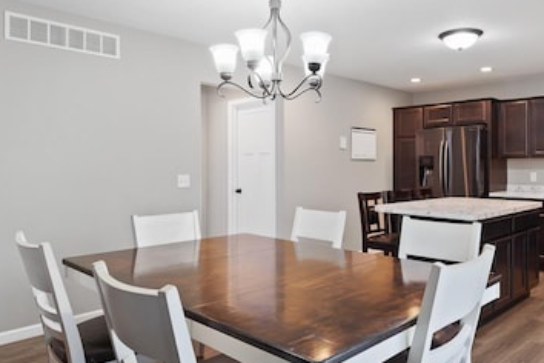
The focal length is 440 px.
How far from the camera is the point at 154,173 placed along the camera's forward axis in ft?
12.9

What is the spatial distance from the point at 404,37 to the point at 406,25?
0.35 meters

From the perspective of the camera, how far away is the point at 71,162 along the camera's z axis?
11.4 ft

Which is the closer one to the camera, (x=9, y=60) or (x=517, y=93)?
(x=9, y=60)

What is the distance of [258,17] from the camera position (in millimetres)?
3467

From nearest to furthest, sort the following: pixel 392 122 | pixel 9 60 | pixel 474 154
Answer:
pixel 9 60
pixel 474 154
pixel 392 122

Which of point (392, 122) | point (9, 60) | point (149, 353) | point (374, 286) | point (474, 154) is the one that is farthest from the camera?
point (392, 122)

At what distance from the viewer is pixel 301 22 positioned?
351cm

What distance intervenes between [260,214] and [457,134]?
265 cm

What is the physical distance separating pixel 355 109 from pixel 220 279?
4349mm

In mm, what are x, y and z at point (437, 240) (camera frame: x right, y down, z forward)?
(849, 302, 2183)

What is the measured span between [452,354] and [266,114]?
155 inches

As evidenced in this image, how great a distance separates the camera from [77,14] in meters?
3.50

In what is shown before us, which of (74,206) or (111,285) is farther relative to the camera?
(74,206)

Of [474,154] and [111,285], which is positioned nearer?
[111,285]

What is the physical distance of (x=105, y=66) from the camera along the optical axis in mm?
3652

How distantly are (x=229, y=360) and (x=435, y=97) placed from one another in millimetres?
5770

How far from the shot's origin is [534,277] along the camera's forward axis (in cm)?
384

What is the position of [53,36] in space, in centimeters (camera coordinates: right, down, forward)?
(-159, -107, 340)

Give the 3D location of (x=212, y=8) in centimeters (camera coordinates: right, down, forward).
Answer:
(-42, -128, 329)

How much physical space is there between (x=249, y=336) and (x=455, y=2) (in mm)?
2834

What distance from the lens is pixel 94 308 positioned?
3784 mm

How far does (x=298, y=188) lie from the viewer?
5.04m
